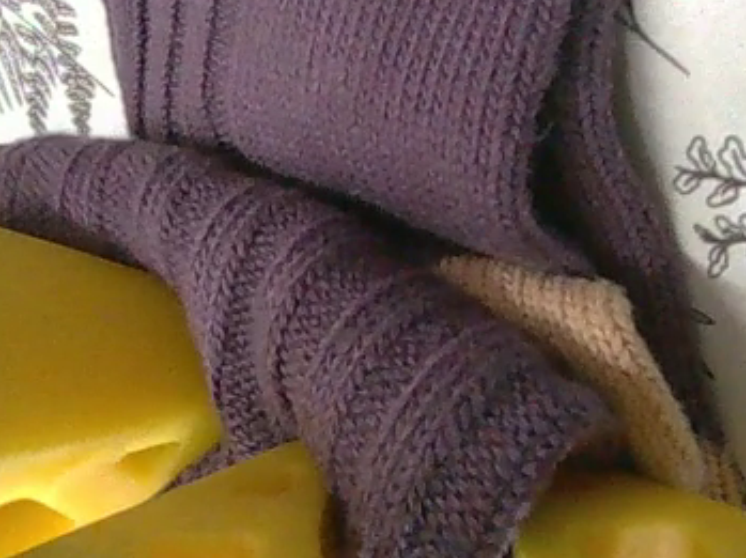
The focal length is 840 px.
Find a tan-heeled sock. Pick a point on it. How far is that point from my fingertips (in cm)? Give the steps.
Where the fingertips would meet: pixel (416, 477), depth ≈ 9.3 cm
Tan-heeled sock: pixel (578, 319), depth ≈ 7.9 cm
Ahead = object depth - fingertip depth = 7.9 - 9.3 = -1.4 cm
Right of the fingertips ≈ 1.5 cm
Down from the fingertips ≈ -2.0 cm
Straight-line distance = √(ahead² + right² + down²) = √((-1.4)² + 1.5² + (-2.0)²) = 2.9 cm
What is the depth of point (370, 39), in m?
0.09
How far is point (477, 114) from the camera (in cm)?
8.3
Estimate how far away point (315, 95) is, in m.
0.10
